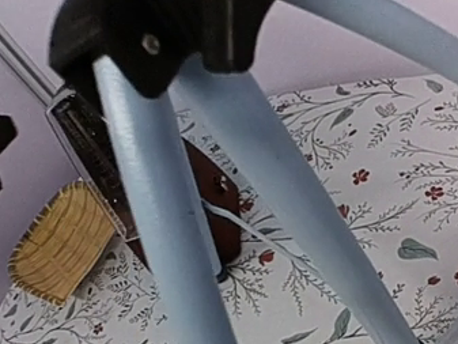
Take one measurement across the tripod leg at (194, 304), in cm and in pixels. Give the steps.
Physical size ~ 1.2 cm
Endpoints: (166, 313), (221, 296)
Size in the image = sqrt((221 - 166)**2 + (313 - 296)**2) = 58 px
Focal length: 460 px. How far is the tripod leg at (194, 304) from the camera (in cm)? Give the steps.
Distance from the camera = focal length * physical size / size in the image = 460 * 1.2 / 58 = 9.5 cm
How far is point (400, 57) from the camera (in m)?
0.461
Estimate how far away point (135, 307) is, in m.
0.437
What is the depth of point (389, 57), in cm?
46.6
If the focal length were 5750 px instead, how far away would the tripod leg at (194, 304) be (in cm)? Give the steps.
Distance from the camera = focal length * physical size / size in the image = 5750 * 1.2 / 58 = 119.0 cm
